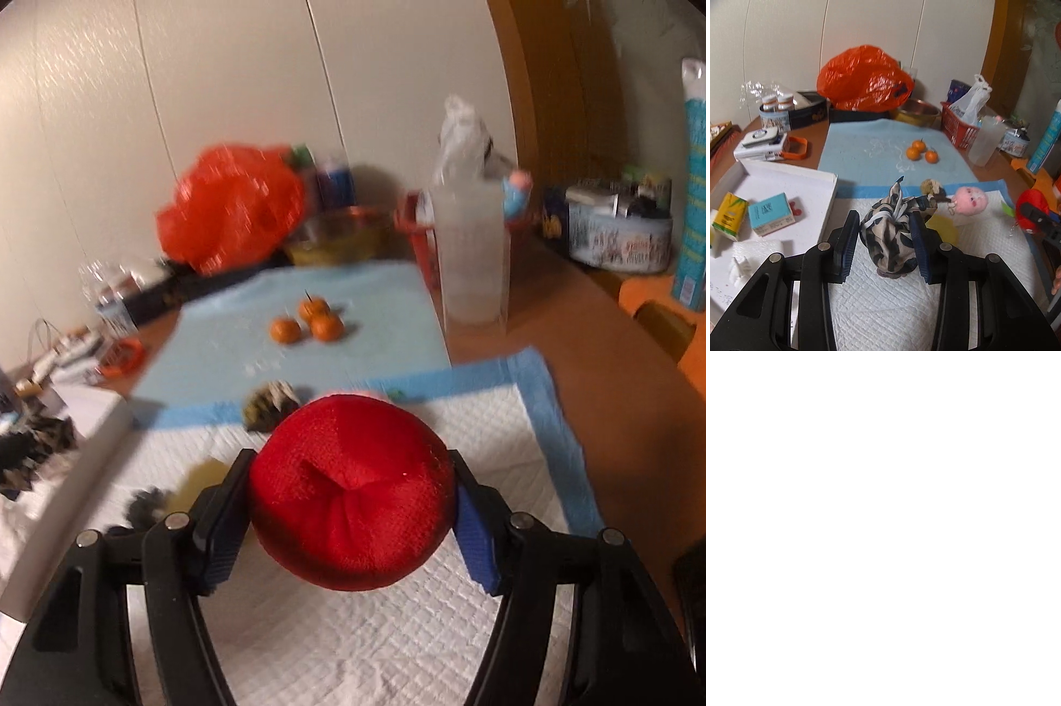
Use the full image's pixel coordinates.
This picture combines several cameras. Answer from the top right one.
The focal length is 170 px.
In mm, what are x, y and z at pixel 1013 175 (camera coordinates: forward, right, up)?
(451, 443, 0)

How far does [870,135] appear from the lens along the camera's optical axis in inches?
18.55

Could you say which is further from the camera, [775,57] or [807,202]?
[775,57]

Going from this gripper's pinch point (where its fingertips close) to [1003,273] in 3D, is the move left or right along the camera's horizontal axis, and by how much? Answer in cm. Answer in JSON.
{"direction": "right", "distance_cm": 5.3}

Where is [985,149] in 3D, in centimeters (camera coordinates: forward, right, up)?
(40.7, 28.3, 7.5)

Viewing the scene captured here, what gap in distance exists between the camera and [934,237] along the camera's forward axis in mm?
84

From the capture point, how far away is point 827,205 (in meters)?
0.228

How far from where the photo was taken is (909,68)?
0.574 meters

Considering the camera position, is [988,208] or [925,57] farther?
[925,57]

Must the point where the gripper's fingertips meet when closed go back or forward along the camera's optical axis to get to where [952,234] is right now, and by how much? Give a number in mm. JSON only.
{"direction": "forward", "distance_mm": 102}

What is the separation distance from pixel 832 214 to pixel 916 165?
0.233 meters

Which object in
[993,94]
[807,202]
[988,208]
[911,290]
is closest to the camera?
[911,290]

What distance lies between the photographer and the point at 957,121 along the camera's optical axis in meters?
0.462

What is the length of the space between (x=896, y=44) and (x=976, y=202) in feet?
2.184

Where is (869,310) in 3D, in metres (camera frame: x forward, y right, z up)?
(0.161, -0.020, -0.172)

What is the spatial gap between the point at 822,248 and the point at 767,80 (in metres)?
0.810

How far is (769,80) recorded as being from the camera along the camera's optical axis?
518mm

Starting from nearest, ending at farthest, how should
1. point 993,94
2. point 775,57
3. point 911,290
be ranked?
point 911,290 → point 775,57 → point 993,94

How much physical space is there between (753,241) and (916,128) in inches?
20.27

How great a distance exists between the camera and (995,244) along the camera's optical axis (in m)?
0.254

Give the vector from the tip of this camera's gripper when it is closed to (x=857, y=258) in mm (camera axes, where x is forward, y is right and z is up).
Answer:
(85, -38, -84)

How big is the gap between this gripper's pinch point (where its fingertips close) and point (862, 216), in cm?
15.2

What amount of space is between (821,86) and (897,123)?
0.882 feet

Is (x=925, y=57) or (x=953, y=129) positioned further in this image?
(x=925, y=57)

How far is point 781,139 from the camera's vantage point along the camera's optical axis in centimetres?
33.7

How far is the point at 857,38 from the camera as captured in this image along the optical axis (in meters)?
0.496

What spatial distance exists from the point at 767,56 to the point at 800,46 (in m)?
0.166
